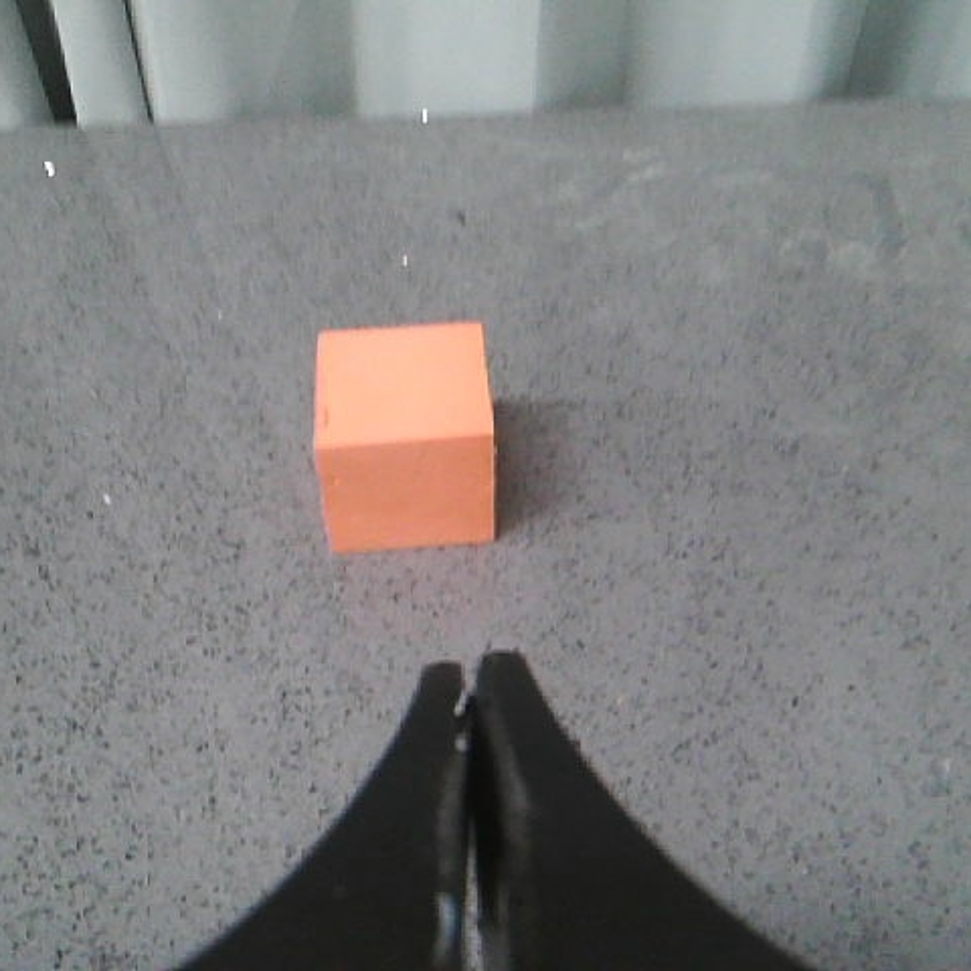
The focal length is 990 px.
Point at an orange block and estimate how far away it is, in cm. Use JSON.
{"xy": [403, 393], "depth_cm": 34.3}
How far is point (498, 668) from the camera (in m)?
0.11
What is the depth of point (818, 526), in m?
0.38
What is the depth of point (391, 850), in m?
0.07
